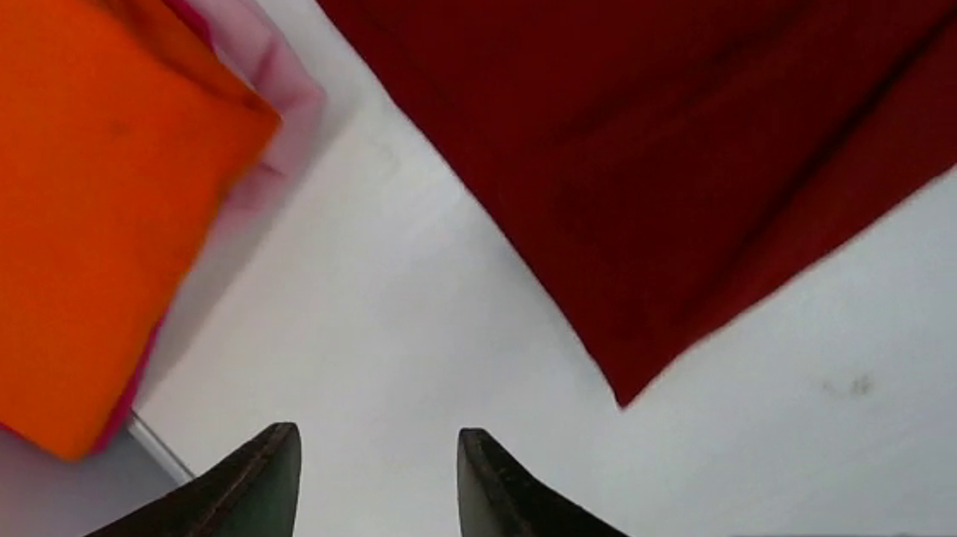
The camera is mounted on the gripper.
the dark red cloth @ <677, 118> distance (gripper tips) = 16.7 centimeters.
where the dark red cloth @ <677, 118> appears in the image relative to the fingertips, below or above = Above.
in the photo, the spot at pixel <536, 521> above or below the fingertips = Below.
